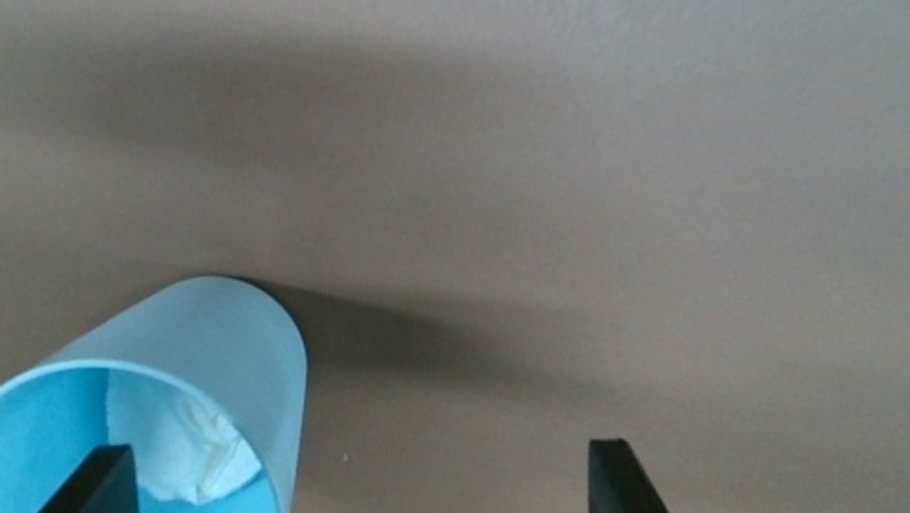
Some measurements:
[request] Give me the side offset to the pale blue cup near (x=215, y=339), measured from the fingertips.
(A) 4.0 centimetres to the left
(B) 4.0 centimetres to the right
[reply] (A)
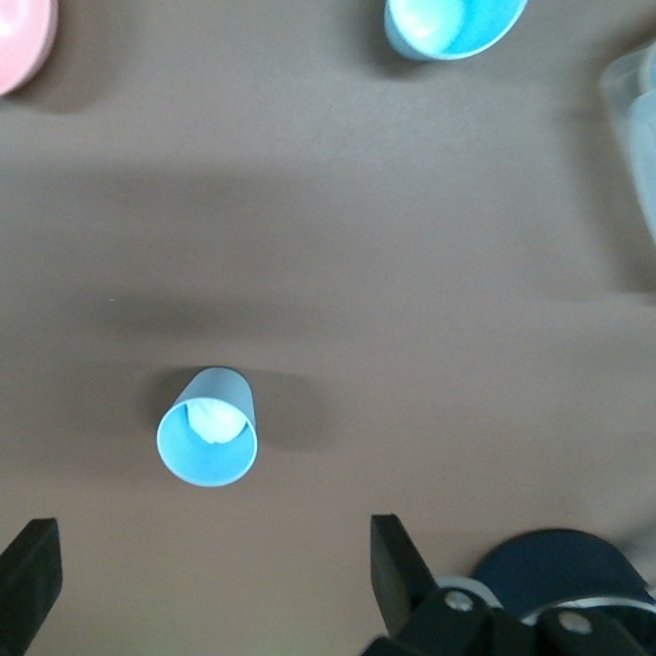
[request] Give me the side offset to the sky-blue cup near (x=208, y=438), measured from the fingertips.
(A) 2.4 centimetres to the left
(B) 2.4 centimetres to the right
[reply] (A)
